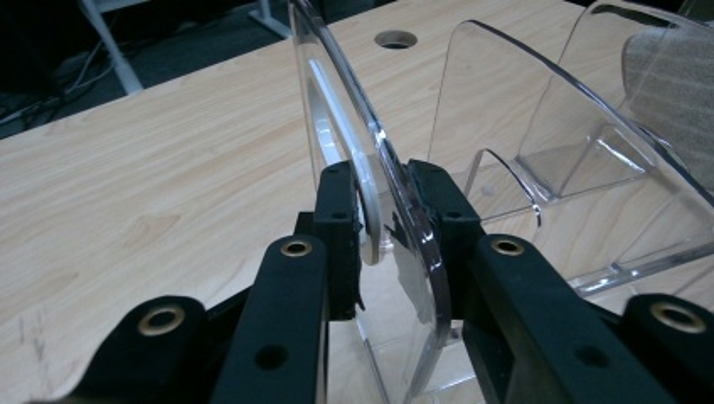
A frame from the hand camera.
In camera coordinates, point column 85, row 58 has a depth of 169.0 cm.
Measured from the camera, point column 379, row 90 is 35.2 cm away.
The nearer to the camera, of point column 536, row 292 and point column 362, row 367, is point column 536, row 292.
